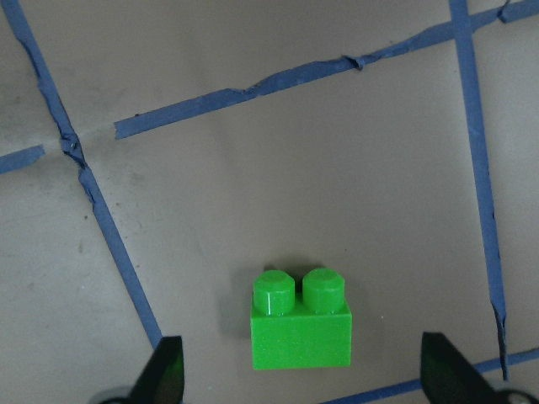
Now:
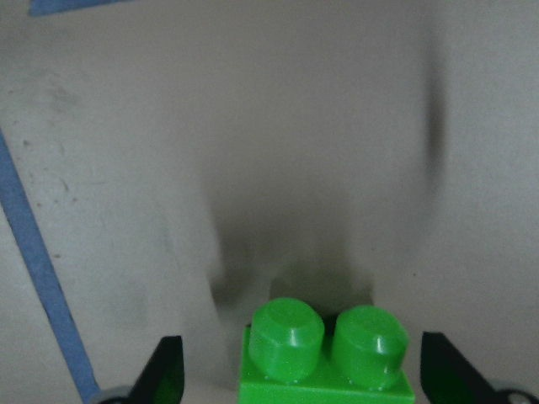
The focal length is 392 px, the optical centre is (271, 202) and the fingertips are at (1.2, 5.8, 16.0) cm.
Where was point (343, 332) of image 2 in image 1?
[307, 284]
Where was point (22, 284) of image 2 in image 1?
[118, 286]
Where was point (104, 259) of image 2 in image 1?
[164, 264]
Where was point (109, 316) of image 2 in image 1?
[170, 299]
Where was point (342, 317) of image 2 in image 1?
[305, 276]
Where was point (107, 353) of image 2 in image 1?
[170, 322]
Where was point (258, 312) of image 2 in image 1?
[256, 280]
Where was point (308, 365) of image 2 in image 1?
[288, 304]
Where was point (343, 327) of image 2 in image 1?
[306, 281]
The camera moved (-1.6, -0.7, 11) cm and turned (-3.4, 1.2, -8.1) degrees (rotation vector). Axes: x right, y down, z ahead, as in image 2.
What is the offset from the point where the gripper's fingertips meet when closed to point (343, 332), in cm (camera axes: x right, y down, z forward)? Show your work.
In image 1: (307, 284)
Lens distortion: small
Without the rotation = (307, 284) rotated by (3.4, -1.2, 8.1) degrees = (288, 264)
Parallax in y = 264 − 332 = -68 px
Pixels from centre = 264 − 202 = 62 px
Depth = (focal length × move down − pixels from centre × move ahead) / parallax = (392 × (-0.7) − 62 × 11) / (-68) = (-274.4 − 682) / (-68) = -956.4 / (-68) = 14.1 cm
Right of the camera = (x − centre x) × depth / focal length = (343 − 271) × 14.1 / 392 = 2.6 cm
Down from the camera = (y − centre y) × depth / focal length = (332 − 202) × 14.1 / 392 = 4.7 cm
Offset = (right, down, depth) − fingertips = (2.6, 4.7, 14.1) − (1.2, 5.8, 16.0) = (1.4, -1.1, -1.9) cm
Between the fingers? maybe
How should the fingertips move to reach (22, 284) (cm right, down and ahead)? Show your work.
In image 1: (118, 286)
Lens distortion: small
Without the rotation = (118, 286) rotated by (3.4, -1.2, 8.1) degrees = (101, 240)
Parallax in x = 101 − 22 = 79 px
Pixels from centre = 101 − 271 = -170 px
Depth = (focal length × move right − pixels from centre × move ahead) / parallax = (392 × (-1.6) − (-170) × 11) / 79 = (-627.2 − (-1870)) / 79 = 1242.8 / 79 = 15.7 cm
Right of the camera = (x − centre x) × depth / focal length = (22 − 271) × 15.7 / 392 = -10.0 cm
Down from the camera = (y − centre y) × depth / focal length = (284 − 202) × 15.7 / 392 = 3.3 cm
Offset = (right, down, depth) − fingertips = (-10.0, 3.3, 15.7) − (1.2, 5.8, 16.0) = (-11.2, -2.5, -0.3) cm
Between the fingers? no
